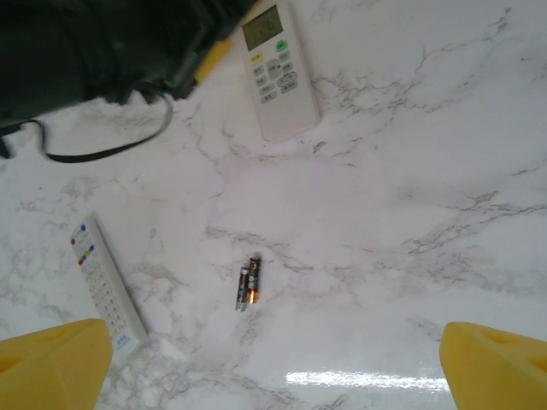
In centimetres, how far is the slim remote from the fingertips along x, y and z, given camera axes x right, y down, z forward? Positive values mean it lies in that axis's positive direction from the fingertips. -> (-20.9, 6.1, 31.6)
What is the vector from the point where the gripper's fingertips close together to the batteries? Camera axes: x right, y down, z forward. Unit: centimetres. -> (-2.3, 3.4, 22.5)
